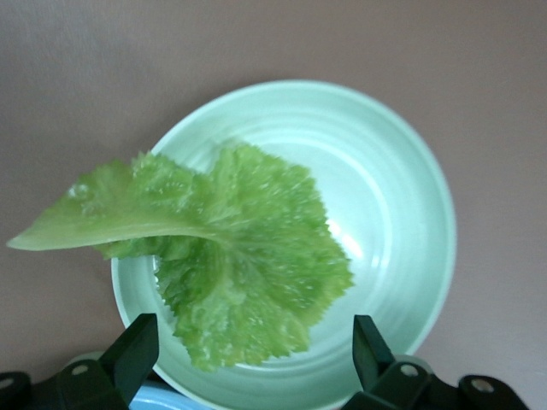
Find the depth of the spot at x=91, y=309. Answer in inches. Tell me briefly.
7.7 in or so.
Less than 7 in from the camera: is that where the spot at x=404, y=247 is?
no
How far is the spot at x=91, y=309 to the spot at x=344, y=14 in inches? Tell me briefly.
approx 9.1 in
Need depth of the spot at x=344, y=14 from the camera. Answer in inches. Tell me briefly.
Maybe 7.6 in.
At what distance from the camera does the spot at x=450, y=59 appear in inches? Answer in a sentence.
It's roughly 8.3 in from the lens.
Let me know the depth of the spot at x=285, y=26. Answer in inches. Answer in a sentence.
That's 7.5 in.
